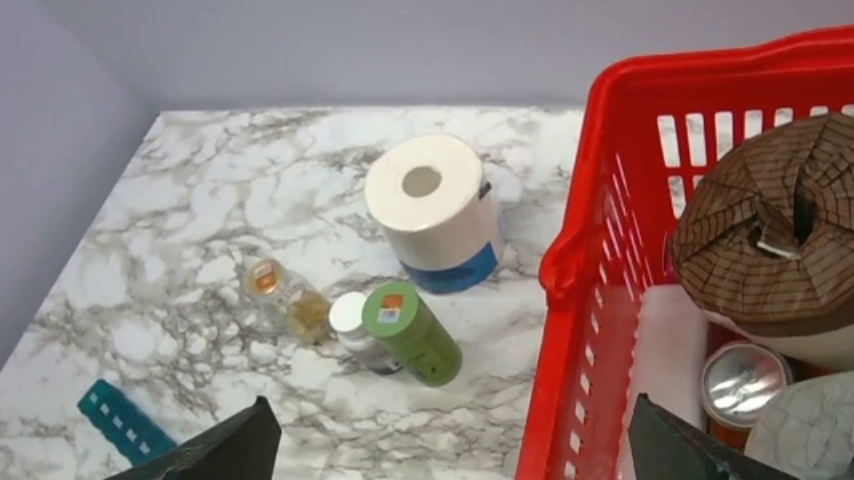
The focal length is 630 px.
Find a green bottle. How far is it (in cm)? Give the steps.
Pixel: (400, 322)
Endpoints: (393, 354), (433, 315)
Size in the image = sqrt((433 - 393)^2 + (354 - 315)^2) = 56 px
True size: about 4.5 cm
Depth = focal length * true size / size in the image = 630 * 4.5 / 56 = 50.6 cm
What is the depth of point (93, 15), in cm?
79.7
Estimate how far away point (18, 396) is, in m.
0.75
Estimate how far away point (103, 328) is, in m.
0.76
